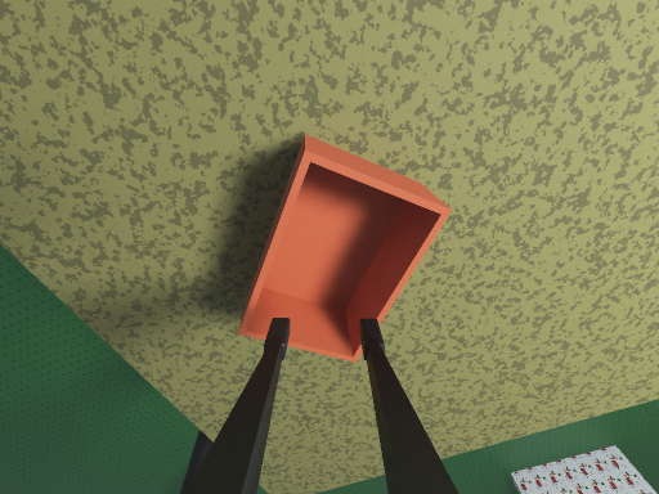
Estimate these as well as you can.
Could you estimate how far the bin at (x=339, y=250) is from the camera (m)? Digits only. 0.266
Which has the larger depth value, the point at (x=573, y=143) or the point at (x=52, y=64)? point at (x=573, y=143)
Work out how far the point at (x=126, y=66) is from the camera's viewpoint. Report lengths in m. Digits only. 0.194
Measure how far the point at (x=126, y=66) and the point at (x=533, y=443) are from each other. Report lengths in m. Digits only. 2.391
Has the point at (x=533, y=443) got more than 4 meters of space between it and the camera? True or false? False
